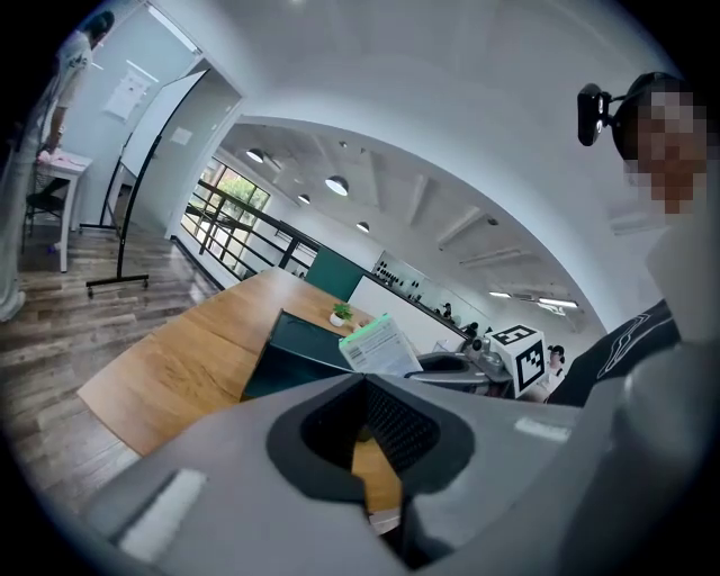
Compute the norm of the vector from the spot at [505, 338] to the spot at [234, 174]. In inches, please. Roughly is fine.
Just about 263 inches.
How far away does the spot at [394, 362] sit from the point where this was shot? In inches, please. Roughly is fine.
Approximately 8 inches.
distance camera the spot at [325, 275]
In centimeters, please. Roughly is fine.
Around 135 centimeters.
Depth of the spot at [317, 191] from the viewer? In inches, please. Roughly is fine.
Roughly 218 inches from the viewpoint.
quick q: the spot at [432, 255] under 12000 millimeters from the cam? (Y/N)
Y
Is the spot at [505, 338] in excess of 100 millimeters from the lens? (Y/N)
Y
